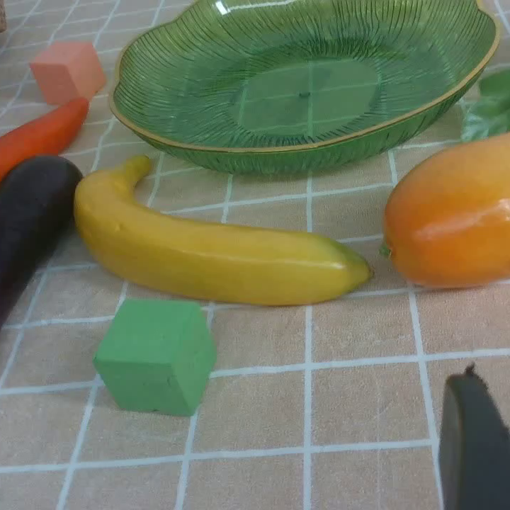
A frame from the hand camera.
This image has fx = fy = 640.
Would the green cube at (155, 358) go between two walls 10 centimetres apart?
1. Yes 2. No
1. Yes
